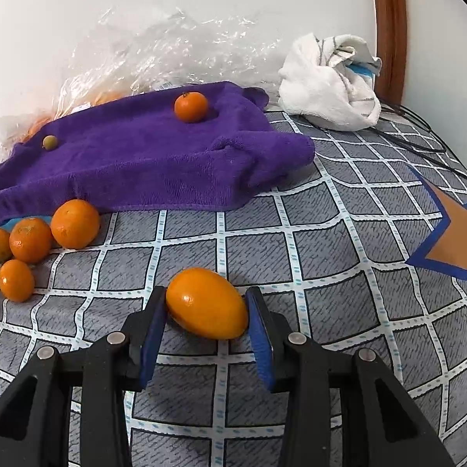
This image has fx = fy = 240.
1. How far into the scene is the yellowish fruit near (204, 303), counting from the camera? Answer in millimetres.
Maybe 100 mm.
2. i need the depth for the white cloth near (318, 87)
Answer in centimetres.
About 20.0 cm from the camera.
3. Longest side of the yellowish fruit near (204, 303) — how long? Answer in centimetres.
It's about 4.1 cm long.
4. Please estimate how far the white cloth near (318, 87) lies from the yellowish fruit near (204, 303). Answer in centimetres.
24.1 cm
